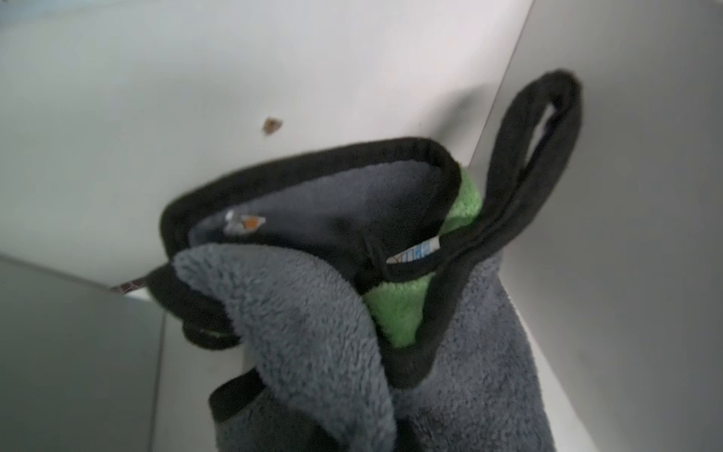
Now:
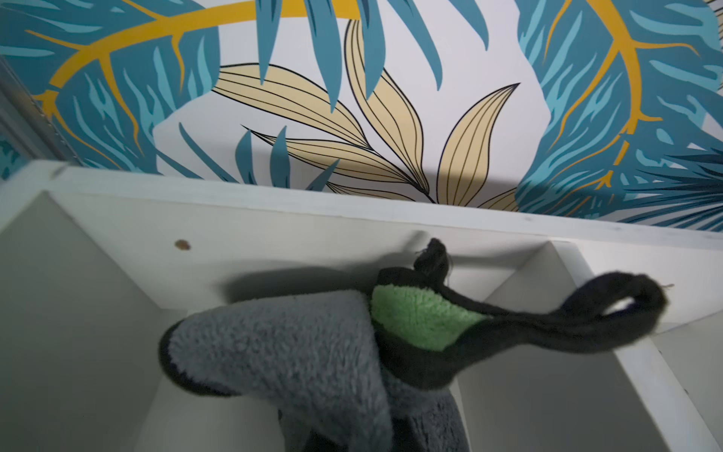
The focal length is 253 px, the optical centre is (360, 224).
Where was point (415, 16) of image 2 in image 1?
out of view
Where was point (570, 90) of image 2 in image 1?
out of view
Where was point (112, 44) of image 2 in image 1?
out of view
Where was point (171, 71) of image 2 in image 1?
out of view
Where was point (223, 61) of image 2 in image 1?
out of view
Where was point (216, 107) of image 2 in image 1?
out of view
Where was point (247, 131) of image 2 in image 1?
out of view
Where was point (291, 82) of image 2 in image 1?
out of view
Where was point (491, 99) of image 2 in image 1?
out of view
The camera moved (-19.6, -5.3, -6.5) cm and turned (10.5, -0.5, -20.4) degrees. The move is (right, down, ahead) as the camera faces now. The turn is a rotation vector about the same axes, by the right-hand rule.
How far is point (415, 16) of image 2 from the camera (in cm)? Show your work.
Match in image 1: out of view, so can't triangulate
Depth ≈ 25.1 cm
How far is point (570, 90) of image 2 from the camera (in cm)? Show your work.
Match in image 1: out of view, so can't triangulate
Depth ≈ 30.4 cm
